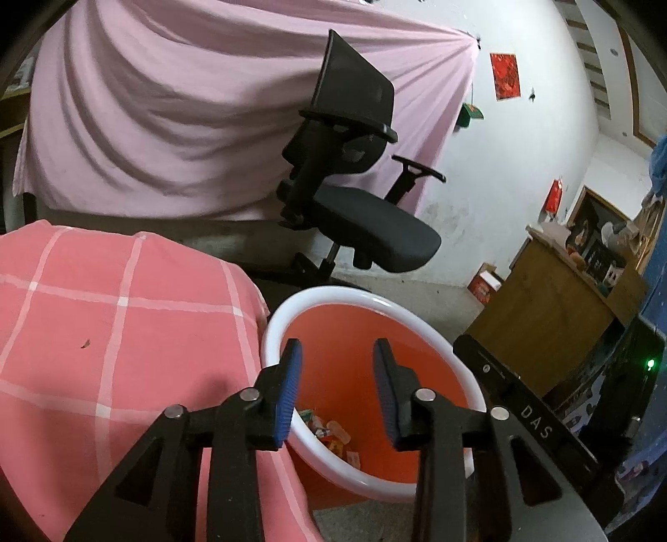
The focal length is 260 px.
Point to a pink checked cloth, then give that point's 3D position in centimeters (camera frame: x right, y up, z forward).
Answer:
(117,317), at (-16.8, -2.8, 14.4)

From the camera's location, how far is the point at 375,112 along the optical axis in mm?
768

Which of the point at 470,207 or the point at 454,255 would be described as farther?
the point at 454,255

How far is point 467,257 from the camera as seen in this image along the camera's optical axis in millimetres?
1895

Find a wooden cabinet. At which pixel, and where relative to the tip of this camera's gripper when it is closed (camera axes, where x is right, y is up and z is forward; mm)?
(555, 309), offset (667, -49, 430)

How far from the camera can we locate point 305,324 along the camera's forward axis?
30.2 centimetres

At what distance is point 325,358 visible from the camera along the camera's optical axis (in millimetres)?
374

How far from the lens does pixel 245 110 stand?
67.2 cm

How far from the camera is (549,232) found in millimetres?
611

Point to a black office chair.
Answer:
[354,209]

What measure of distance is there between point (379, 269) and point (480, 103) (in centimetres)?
120.9

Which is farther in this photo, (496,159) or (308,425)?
(496,159)

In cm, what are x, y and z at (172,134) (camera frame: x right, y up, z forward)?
(-53.1, 47.9, 61.2)

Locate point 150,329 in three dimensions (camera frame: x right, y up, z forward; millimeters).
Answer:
(-138, -36, 154)

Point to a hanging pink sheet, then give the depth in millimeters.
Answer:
(188,113), 588 millimeters

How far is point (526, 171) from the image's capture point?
5.001 ft

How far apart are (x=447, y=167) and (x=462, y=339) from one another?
4.480ft

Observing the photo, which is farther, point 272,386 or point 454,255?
point 454,255

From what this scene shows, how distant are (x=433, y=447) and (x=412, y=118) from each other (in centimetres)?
119.3

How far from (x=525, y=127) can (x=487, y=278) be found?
1406mm

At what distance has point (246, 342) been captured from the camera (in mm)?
196
